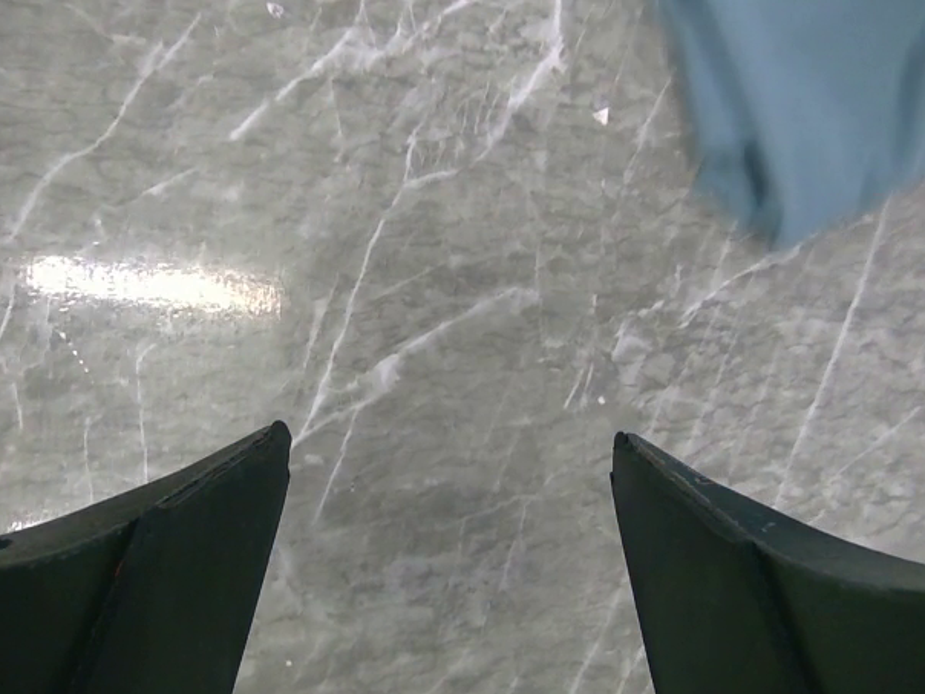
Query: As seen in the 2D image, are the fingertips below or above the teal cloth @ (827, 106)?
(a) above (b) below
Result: (b)
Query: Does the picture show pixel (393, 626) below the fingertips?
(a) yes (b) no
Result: (a)
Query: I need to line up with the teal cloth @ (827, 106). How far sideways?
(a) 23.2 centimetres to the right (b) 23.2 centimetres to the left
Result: (a)
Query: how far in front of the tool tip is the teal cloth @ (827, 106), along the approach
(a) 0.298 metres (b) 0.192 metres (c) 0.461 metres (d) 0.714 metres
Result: (a)
